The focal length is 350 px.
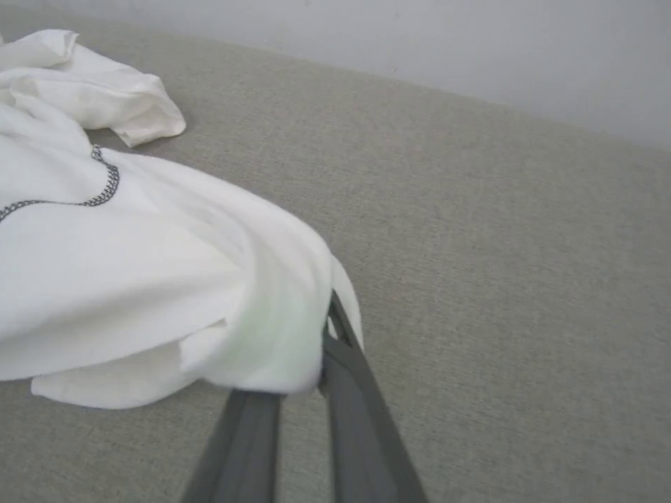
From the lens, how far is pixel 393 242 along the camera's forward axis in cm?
22.7

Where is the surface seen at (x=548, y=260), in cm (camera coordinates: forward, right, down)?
(24.0, 14.1, 0.6)

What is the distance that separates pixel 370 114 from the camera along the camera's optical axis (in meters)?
0.295

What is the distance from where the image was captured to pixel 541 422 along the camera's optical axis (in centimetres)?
18.8

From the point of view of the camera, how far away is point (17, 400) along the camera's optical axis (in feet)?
0.513

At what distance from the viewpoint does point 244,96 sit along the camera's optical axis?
287 mm

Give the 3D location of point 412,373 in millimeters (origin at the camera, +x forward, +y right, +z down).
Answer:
(189, 41, 66)

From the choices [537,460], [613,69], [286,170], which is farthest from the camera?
[613,69]

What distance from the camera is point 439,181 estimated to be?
0.859 ft

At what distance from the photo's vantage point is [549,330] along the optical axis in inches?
8.43

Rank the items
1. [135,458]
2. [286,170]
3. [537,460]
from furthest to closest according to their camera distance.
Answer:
[286,170] → [537,460] → [135,458]

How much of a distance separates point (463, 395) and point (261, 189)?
0.570 ft

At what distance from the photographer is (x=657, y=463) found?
186mm

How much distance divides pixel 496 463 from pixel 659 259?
20.0 cm

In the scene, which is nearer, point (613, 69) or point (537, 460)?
point (537, 460)

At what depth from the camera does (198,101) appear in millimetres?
275

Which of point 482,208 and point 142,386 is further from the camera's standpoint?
point 482,208

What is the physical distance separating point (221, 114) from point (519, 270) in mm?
246

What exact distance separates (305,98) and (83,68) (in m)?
0.182

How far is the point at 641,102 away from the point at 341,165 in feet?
1.407

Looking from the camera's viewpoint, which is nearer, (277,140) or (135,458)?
(135,458)

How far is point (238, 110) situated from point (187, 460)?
9.63 inches

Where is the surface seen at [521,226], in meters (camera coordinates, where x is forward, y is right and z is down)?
(0.252, 0.129, -0.018)
